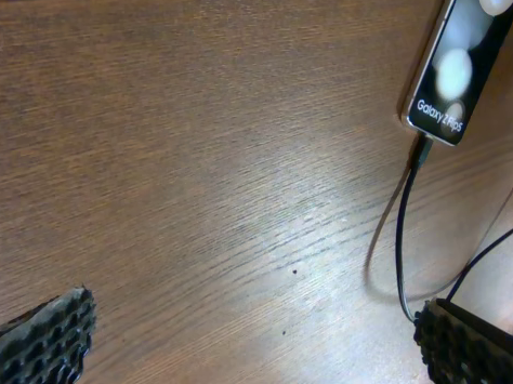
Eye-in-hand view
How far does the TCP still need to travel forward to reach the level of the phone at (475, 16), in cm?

19.3 centimeters.

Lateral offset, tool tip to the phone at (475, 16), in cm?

14.4 centimeters to the right.

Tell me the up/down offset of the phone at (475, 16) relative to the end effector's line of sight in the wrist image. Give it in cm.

7.4 centimeters up.

